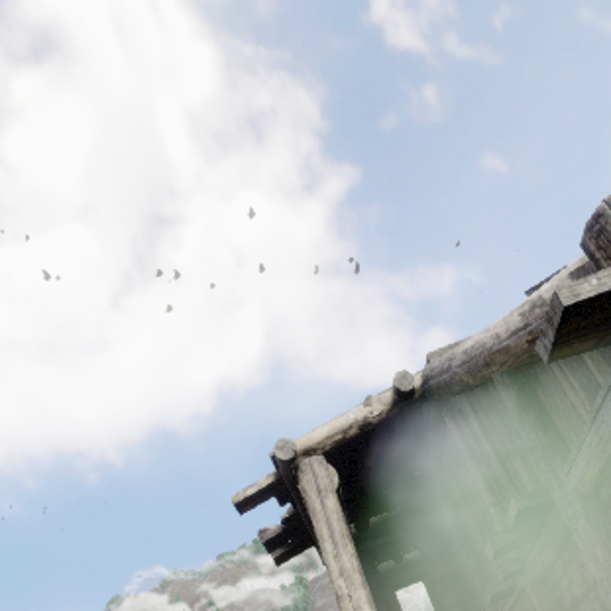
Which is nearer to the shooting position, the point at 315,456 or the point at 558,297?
the point at 558,297

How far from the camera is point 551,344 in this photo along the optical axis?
308cm

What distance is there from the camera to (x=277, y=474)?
28.6 ft

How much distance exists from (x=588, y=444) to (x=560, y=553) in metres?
1.96

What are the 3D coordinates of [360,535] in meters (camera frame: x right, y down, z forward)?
(1.08, 4.51, 11.64)

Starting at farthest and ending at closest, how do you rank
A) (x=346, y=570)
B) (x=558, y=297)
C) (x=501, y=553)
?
(x=346, y=570) → (x=501, y=553) → (x=558, y=297)

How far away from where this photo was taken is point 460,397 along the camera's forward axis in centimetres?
754

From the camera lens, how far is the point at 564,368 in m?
4.58

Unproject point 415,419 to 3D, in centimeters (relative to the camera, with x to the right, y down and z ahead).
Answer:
(179, 187, 984)

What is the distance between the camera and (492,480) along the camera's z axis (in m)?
7.22

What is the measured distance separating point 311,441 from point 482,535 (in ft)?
9.29

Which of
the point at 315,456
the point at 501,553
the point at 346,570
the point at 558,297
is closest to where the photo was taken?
the point at 558,297

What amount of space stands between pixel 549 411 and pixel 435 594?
9.48m

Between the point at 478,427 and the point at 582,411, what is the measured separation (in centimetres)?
272

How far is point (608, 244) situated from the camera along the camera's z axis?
3299 millimetres

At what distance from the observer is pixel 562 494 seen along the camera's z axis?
4.75 m

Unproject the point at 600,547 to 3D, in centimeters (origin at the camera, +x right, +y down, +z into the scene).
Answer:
(224, 183, 433)

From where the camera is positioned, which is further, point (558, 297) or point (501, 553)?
point (501, 553)

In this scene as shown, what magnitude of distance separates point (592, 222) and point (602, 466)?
5.87 feet

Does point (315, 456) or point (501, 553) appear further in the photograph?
point (315, 456)

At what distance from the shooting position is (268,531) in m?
10.2

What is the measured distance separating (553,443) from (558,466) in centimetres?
21

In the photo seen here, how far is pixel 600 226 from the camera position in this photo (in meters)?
3.37
